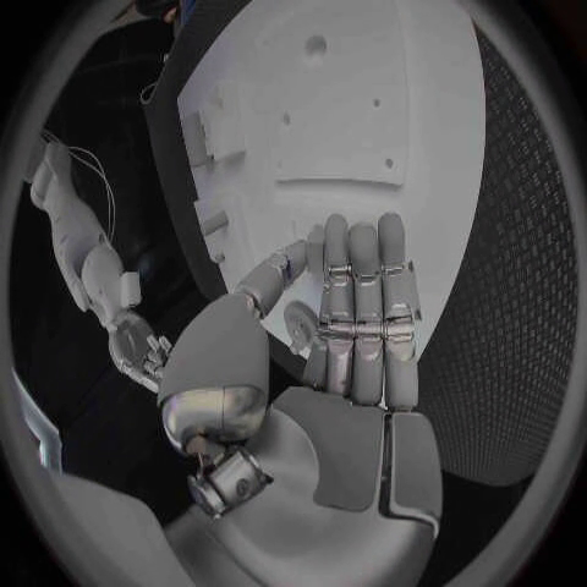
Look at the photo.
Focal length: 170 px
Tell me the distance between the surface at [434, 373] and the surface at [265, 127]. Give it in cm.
~25.7cm

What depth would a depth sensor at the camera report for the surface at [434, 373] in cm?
~12.9cm

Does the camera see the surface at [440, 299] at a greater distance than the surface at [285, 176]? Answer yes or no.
No

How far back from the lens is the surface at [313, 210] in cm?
~12.8cm

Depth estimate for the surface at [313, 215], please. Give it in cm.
~13.1cm

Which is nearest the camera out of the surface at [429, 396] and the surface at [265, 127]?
The surface at [265, 127]

